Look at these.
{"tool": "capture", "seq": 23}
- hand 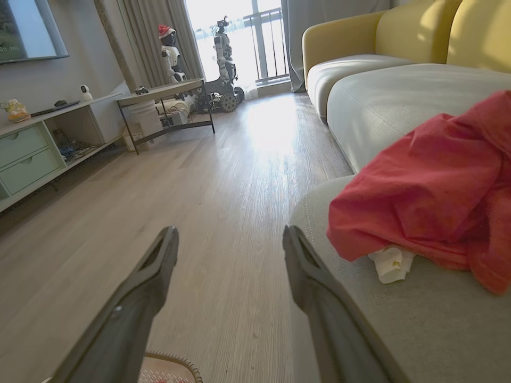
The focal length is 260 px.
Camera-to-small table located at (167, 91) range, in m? 1.94m
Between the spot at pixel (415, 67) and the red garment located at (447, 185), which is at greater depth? the spot at pixel (415, 67)
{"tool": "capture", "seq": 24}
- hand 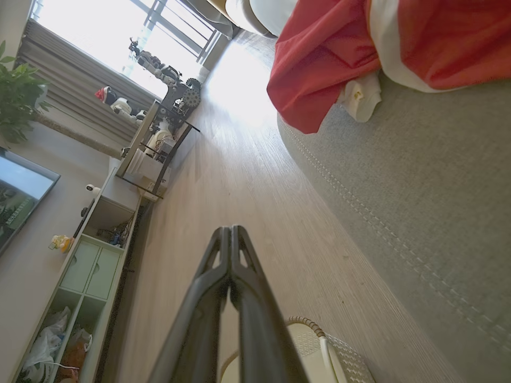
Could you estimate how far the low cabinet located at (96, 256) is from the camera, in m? 1.72m
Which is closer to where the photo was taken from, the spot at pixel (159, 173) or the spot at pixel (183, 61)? the spot at pixel (159, 173)
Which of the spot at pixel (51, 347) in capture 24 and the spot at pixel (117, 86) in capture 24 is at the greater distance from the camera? the spot at pixel (117, 86) in capture 24
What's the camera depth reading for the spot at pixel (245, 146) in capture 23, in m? 1.86m
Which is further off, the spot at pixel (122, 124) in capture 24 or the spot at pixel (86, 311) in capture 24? the spot at pixel (122, 124) in capture 24
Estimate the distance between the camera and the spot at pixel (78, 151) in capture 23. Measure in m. 1.91m
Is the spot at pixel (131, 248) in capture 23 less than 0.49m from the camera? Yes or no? no
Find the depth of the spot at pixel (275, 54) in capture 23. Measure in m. 3.57m
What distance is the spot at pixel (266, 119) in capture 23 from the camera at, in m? 2.47m
